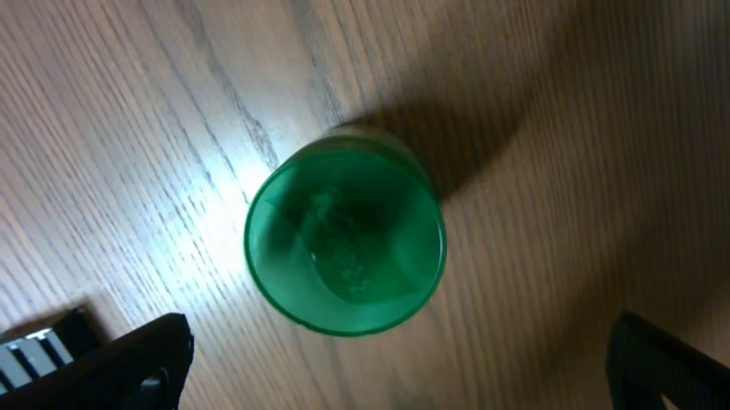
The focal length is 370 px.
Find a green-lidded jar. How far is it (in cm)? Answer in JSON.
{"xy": [346, 231], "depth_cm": 11.7}
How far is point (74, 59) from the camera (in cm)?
18.4
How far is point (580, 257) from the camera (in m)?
0.205
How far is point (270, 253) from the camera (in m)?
0.119
